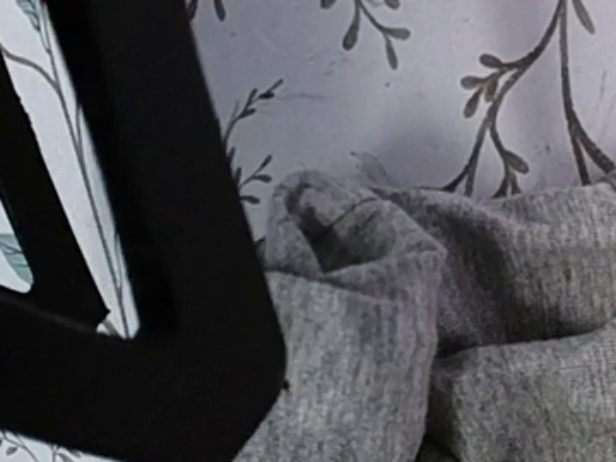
(1) Could you work out the distance between the surface at 183,327 and the surface at 556,86 (centimetres)?
Solution: Straight line: 8.6cm.
(2) Checking: how far is the surface at 272,132 from my camera right now (centimetres)?
Solution: Roughly 12.3cm.
(3) How far off is the surface at 556,86 from whoever took this picture (centimetres)?
Solution: 10.1cm from the camera.
(4) Compare the surface at 183,327 with the surface at 548,187: which one is closer to the camera?
Solution: The closer one is the surface at 183,327.
